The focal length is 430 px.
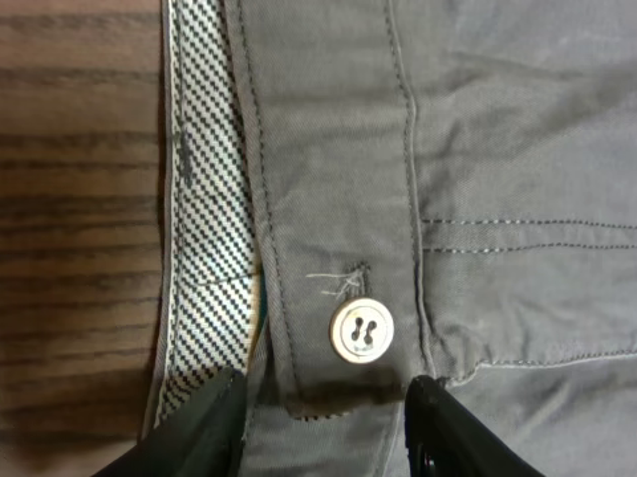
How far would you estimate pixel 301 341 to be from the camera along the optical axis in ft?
0.328

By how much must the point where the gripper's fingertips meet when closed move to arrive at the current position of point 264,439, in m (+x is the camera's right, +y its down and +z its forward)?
(-0.014, 0.014, 0.007)

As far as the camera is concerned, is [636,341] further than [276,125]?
Yes

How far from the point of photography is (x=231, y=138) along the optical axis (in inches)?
3.69

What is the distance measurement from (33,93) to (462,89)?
0.096 m

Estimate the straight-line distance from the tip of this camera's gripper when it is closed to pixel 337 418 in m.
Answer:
0.015

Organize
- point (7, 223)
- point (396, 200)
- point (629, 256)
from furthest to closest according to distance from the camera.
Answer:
point (629, 256) → point (396, 200) → point (7, 223)

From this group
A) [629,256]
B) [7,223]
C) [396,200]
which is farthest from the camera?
[629,256]

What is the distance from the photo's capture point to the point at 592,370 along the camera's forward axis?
0.134 metres

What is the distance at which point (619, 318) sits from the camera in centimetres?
13.5

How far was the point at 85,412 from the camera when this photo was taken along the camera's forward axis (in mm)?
91

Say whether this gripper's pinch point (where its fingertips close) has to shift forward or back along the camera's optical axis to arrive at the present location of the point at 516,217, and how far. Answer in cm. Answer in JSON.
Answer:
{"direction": "forward", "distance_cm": 2.2}

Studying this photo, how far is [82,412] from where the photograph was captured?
9.1 centimetres

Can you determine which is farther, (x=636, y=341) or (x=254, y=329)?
(x=636, y=341)

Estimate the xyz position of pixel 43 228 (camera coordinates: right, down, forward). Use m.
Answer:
(-0.054, -0.002, 0.085)

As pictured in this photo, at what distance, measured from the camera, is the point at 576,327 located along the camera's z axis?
0.129m

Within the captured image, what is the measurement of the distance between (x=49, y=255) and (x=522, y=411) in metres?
0.130

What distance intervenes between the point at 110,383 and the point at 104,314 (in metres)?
0.015

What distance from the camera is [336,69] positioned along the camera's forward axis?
0.100 m

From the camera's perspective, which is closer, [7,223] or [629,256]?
[7,223]

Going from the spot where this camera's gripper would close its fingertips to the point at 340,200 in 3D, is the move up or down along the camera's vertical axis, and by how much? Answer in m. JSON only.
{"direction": "up", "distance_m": 0.043}

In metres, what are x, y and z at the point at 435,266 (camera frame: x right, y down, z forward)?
(0.030, 0.007, 0.110)

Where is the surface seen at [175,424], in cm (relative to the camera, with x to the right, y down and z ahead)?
(-2.2, 2.9, 6.7)

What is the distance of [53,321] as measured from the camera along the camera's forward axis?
87 millimetres

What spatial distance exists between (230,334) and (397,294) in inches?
1.62

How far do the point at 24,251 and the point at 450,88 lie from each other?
4.04 inches

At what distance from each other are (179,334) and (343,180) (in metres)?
0.050
